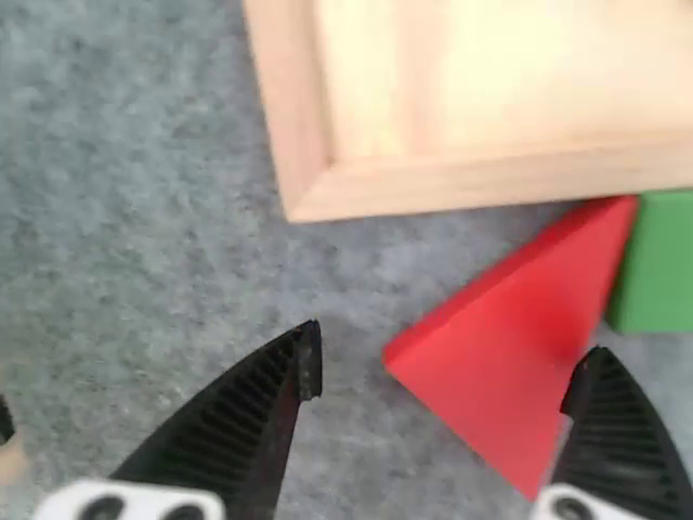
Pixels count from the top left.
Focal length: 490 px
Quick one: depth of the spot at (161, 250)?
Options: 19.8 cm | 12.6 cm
12.6 cm
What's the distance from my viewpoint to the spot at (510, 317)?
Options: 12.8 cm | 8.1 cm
12.8 cm
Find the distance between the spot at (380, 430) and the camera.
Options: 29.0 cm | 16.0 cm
16.0 cm
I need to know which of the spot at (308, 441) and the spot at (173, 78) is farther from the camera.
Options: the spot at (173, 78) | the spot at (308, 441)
the spot at (308, 441)
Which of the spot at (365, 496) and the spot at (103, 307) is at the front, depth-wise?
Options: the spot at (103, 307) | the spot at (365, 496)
the spot at (103, 307)
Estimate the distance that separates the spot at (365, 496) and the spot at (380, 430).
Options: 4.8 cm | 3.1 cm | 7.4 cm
3.1 cm
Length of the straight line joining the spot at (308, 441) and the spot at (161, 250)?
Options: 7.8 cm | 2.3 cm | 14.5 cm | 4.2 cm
7.8 cm
